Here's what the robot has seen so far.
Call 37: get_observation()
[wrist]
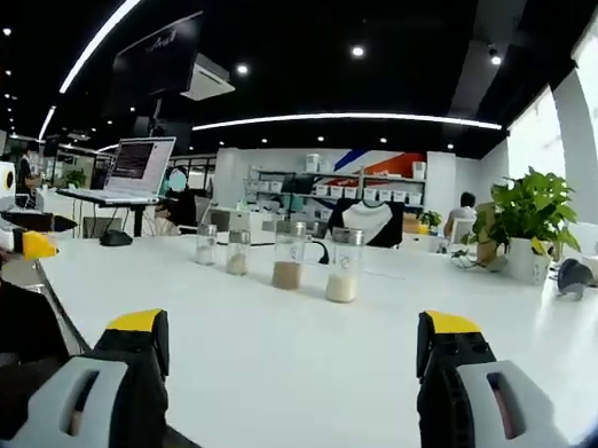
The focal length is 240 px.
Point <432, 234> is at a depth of 2.72 m.
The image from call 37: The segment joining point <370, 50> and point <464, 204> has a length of 2.20 m.
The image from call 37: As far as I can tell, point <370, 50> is 2.32 m from the camera.
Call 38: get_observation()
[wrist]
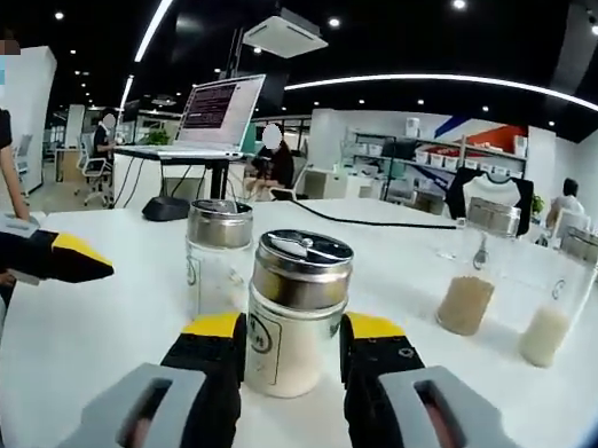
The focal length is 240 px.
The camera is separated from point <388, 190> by 3.92 m.
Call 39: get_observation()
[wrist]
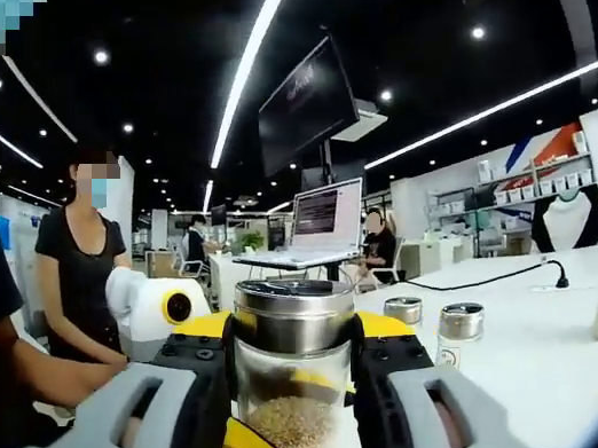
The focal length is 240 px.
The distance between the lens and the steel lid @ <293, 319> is 0.09 m.
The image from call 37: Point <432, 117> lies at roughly 3.08 m from the camera.
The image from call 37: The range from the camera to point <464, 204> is 2.40 m.
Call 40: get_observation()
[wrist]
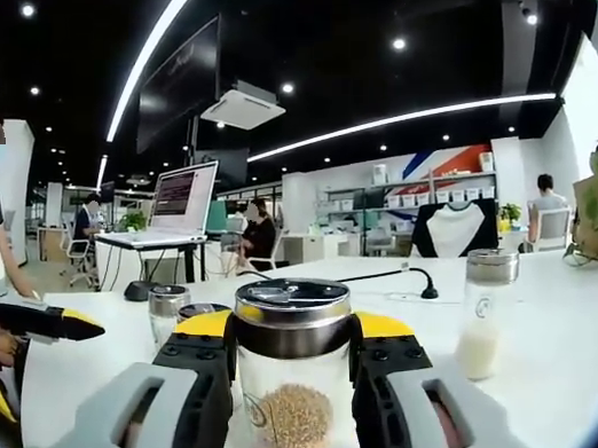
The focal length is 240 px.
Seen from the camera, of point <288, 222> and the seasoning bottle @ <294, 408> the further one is point <288, 222>.
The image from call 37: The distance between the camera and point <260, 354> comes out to 0.21 m.
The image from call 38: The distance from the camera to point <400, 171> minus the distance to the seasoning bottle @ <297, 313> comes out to 3.37 m.
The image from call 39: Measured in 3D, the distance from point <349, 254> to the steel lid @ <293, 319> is 0.63 m.
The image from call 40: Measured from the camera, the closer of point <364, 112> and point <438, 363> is point <438, 363>.
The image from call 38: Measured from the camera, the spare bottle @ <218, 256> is 0.14 m away.
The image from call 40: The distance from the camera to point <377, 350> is 0.08 m.
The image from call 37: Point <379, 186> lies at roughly 5.00 m from the camera.
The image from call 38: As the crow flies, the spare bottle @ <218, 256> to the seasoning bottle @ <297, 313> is 0.07 m.
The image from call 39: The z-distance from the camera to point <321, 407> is 0.08 m.
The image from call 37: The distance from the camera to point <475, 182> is 4.16 m.
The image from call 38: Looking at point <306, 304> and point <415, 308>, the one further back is point <415, 308>.
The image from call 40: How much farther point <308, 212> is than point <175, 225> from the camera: 5.02 m.
